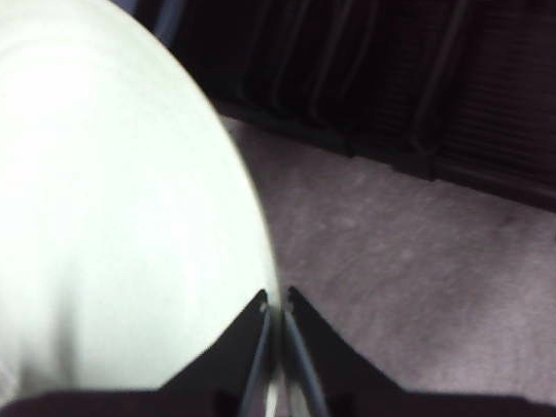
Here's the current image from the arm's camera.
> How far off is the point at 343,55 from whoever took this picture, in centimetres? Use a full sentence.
Looking through the camera, the point at 343,55 is about 22.9 centimetres away.
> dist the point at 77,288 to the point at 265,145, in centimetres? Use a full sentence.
The distance from the point at 77,288 to the point at 265,145 is 18.1 centimetres.
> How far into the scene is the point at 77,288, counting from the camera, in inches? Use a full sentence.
The camera is separated from the point at 77,288 by 6.9 inches.
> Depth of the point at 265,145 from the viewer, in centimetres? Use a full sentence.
The point at 265,145 has a depth from the camera of 32.5 centimetres.
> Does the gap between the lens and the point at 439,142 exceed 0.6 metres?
nope
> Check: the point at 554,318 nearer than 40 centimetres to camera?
yep
